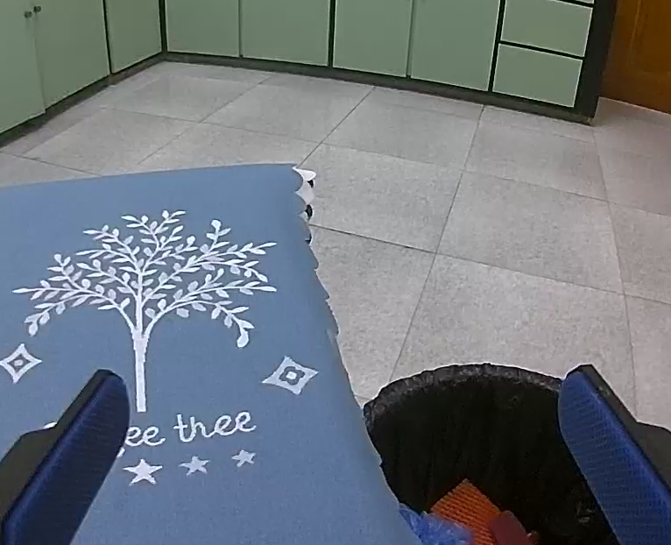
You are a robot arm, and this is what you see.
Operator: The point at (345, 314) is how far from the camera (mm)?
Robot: 1108 mm
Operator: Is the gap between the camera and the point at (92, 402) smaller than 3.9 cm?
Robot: no
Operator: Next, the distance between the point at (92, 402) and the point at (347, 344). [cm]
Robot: 95.3 cm
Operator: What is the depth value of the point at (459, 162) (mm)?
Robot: 1672 mm
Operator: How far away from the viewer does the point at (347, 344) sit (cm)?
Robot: 104.0 cm
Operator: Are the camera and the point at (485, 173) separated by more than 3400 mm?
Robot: no
